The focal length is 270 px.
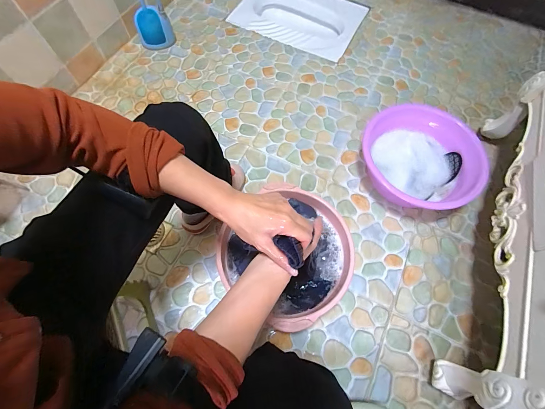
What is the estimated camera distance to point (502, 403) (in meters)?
0.447

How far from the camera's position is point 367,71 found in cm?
110.1

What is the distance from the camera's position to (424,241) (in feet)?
2.678

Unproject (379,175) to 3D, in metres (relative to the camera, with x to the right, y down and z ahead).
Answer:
(0.314, -0.086, 0.782)

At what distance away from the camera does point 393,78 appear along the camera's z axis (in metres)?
1.078

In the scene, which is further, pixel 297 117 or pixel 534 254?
pixel 297 117

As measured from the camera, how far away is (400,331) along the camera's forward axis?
0.715 metres

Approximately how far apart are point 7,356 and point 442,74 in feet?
4.665

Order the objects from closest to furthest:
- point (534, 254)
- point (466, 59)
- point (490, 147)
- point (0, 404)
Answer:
point (0, 404)
point (534, 254)
point (490, 147)
point (466, 59)

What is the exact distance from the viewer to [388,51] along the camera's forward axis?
3.734ft

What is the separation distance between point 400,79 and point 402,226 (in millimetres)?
632

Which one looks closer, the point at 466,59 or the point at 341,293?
the point at 341,293

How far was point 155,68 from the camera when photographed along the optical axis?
1.044 m

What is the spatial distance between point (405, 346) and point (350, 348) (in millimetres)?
146

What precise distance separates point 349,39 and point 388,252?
953mm

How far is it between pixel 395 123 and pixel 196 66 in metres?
0.780

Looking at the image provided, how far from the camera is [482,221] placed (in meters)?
0.840

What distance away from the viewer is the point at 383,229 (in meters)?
0.829

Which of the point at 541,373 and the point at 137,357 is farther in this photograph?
the point at 541,373

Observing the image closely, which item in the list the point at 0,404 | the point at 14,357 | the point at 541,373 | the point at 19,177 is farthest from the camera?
the point at 19,177

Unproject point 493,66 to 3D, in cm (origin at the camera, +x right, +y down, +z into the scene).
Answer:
(93.2, -58.0, 112.8)

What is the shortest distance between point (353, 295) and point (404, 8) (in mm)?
1331

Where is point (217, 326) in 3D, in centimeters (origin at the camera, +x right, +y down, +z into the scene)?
(-6.4, 14.1, 30.9)
